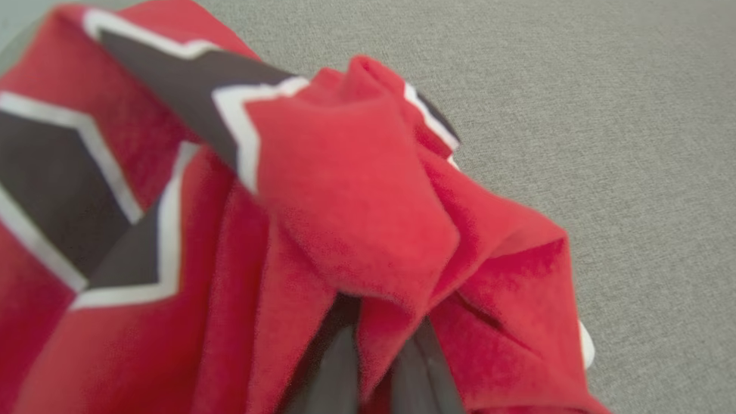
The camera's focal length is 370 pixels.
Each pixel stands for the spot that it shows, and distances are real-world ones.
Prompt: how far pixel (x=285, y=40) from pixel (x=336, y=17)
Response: Roughly 3.4 cm.

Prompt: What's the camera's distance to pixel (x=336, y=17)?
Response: Roughly 21.2 cm.

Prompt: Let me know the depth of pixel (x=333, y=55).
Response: Roughly 19.7 cm.

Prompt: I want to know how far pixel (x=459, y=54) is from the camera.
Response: Roughly 20.7 cm.

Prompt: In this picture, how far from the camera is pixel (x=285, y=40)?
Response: Roughly 19.9 cm.

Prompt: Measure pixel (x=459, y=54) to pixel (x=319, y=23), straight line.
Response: Roughly 7.9 cm.

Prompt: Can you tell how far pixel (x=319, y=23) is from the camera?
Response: Roughly 20.9 cm.

